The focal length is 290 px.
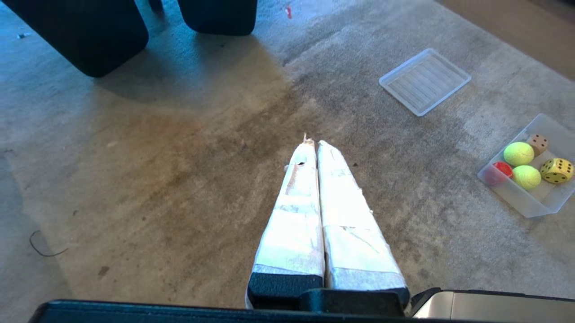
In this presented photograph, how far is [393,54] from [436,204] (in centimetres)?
56.5

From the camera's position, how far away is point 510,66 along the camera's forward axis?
39.92 inches

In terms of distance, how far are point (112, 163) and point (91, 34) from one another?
0.375 m

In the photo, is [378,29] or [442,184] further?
[378,29]

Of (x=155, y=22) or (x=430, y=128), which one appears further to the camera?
(x=155, y=22)

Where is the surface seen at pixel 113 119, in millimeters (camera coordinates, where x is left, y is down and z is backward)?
(516, -142, -857)

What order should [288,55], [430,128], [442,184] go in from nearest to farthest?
1. [442,184]
2. [430,128]
3. [288,55]

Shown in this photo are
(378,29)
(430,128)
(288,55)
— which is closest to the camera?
(430,128)

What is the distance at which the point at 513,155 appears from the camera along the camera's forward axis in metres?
0.785

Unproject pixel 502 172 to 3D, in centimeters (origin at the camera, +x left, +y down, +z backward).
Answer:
(-54.7, 1.6, -72.7)

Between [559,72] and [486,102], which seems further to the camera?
[559,72]

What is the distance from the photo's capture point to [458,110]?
912 mm

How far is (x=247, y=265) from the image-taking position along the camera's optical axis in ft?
2.223

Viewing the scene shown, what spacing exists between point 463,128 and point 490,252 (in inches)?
14.69

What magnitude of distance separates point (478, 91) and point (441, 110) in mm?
166

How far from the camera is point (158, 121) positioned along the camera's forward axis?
0.859 m

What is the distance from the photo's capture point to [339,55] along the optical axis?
1009mm

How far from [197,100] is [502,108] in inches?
38.19

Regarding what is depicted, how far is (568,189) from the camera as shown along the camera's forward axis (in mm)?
733

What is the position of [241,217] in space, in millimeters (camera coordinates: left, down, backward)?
(116, 128, -731)

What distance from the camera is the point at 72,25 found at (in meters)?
0.757

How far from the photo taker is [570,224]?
748 millimetres

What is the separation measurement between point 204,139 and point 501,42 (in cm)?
113.7
